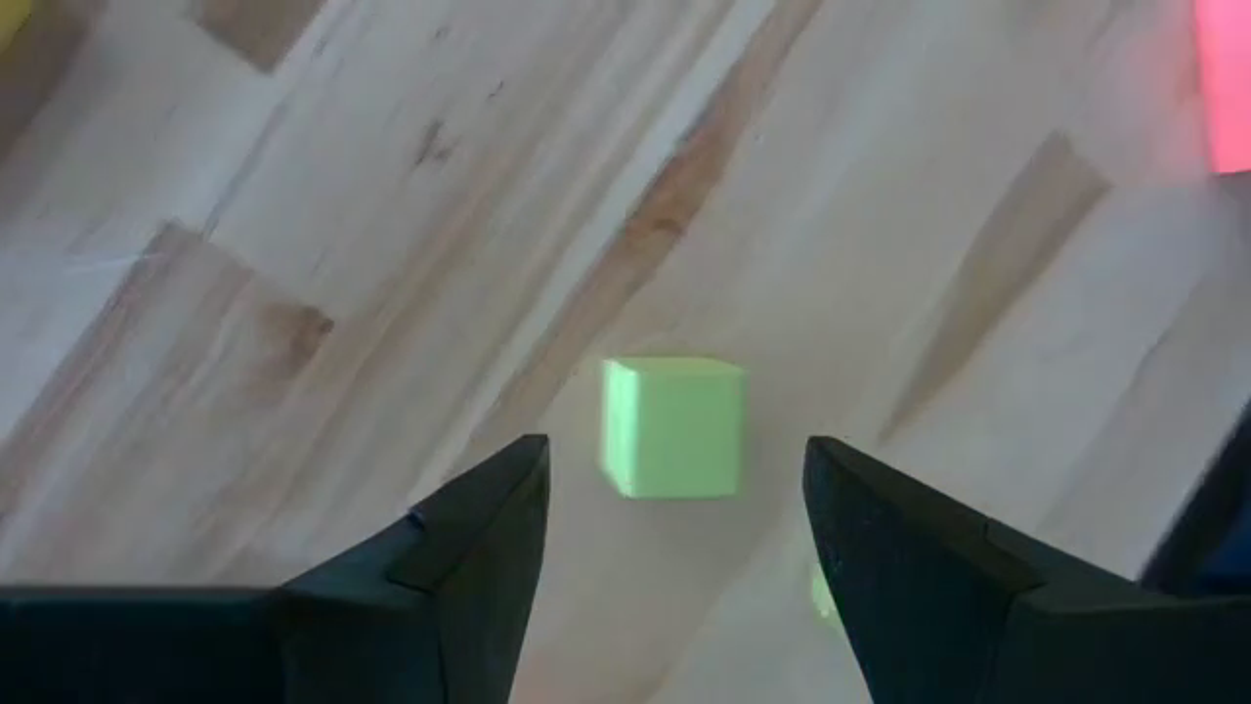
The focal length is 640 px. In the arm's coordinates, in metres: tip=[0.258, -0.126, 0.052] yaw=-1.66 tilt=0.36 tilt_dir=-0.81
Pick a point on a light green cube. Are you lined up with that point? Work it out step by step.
Light green cube: at (667, 468)
Going straight down, the gripper lands at: (630, 424)
Gap right in the picture ≈ 0.009 m
Gap up in the picture ≈ -0.011 m
Picture right, in the arm's axes = (cos(yaw), sin(yaw)) = (cos(-1.66), sin(-1.66)) = (-0.089, -0.996)
Picture up, in the arm's axes = (-sin(yaw), cos(yaw)) = (0.996, -0.089)
Move = gap right × picture right + gap up × picture up = 0.009 × (-0.089, -0.996) + (-0.011) × (0.996, -0.089) = (-0.012, -0.008) m
Goal = tip + move = (0.258, -0.126) + (-0.012, -0.008) = (0.246, -0.134) m
Distance to move = √((-0.012)² + (-0.008)²) = 0.014 m
Lined up (within 0.02 m)? 0.014 < 0.02, so yes
